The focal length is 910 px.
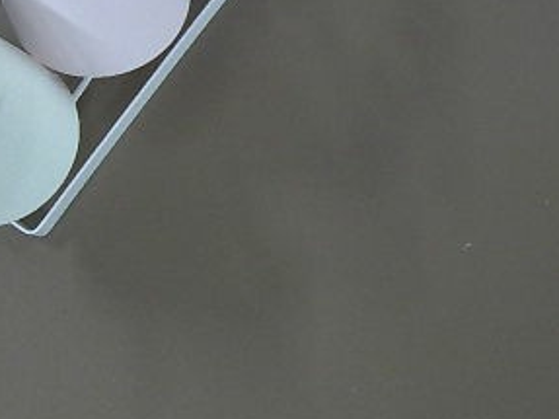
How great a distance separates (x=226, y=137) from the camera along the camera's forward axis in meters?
0.464

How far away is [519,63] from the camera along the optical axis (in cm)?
45.7

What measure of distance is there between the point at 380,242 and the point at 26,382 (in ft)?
0.613

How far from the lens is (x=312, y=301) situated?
1.475ft

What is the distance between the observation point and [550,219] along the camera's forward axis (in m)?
0.445

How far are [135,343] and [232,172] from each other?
97mm

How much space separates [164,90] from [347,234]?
0.119m

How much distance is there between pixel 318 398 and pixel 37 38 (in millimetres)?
210

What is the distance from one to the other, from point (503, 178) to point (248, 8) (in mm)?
157

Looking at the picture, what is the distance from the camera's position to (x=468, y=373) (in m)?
0.438

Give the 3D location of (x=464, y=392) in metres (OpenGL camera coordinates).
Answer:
(0.091, -0.090, -0.437)

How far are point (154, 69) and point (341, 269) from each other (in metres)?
0.140

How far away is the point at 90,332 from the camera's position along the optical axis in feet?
1.499

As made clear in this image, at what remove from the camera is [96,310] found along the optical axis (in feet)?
1.503

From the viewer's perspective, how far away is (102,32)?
14.14 inches

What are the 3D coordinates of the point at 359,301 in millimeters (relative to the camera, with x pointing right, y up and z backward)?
(40, -45, -448)

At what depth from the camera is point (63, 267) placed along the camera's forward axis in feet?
1.517

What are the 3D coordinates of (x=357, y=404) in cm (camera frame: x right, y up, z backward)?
(3.8, -9.5, -44.1)
